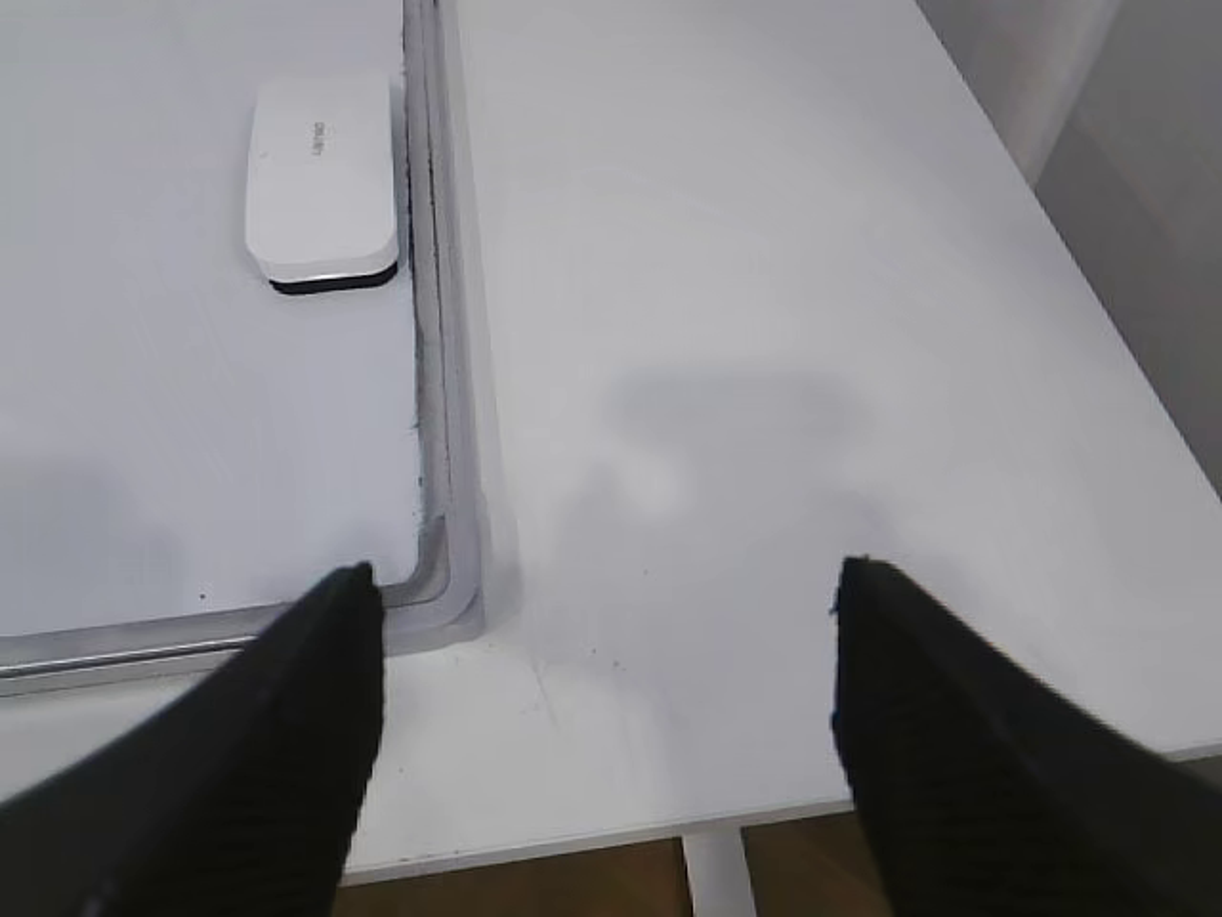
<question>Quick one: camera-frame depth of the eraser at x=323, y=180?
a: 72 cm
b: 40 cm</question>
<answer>b</answer>
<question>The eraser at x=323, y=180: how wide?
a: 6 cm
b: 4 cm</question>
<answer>a</answer>
